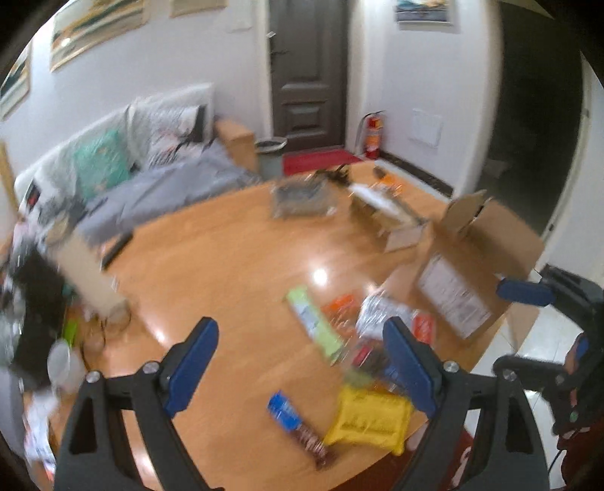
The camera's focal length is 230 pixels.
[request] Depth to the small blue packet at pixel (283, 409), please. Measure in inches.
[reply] 9.3
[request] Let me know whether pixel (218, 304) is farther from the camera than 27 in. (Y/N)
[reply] N
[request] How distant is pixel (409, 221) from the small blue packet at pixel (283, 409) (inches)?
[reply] 15.6
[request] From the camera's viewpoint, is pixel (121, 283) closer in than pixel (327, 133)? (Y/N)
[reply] Y
